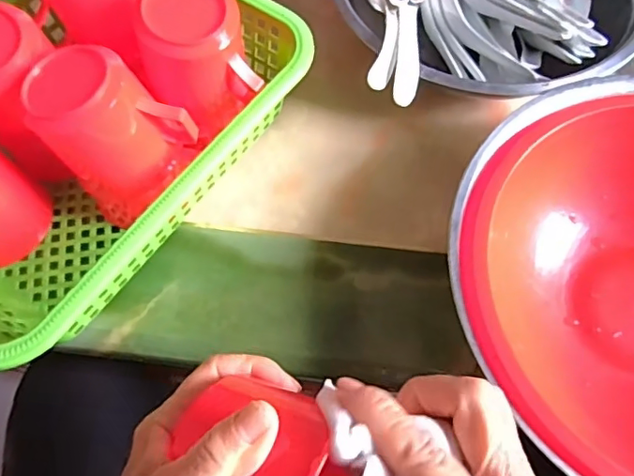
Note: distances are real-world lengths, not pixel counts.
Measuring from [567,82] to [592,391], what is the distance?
0.208m

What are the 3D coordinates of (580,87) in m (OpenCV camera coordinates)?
(0.184, -0.105, 0.370)

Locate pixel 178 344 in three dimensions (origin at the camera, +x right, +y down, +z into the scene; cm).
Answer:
(-9.3, 7.1, 38.2)

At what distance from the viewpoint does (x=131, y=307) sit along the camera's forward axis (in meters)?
0.394

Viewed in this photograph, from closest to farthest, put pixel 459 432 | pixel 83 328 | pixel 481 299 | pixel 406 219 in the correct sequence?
pixel 459 432 < pixel 481 299 < pixel 83 328 < pixel 406 219

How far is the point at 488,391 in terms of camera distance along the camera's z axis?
22.9 centimetres

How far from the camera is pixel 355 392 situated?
0.230m

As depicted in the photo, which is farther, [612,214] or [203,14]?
[612,214]

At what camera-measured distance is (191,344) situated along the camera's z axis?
15.01 inches

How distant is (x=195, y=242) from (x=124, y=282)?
2.17 inches

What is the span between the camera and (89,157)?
33.7 cm

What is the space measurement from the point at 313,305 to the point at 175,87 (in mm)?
175

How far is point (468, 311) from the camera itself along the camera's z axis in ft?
1.019

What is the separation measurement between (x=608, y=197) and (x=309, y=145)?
0.741 ft

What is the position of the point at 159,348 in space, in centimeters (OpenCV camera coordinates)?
(-10.6, 7.4, 38.3)

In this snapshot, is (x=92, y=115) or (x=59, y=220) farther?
(x=59, y=220)

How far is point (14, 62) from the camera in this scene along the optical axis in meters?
0.328

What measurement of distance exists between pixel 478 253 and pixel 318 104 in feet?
0.672

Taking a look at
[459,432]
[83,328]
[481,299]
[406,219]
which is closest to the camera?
[459,432]

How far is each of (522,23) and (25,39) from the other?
0.344 meters

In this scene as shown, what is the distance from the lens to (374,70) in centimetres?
37.2

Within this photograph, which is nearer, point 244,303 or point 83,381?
point 244,303

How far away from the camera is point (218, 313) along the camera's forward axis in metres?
0.387
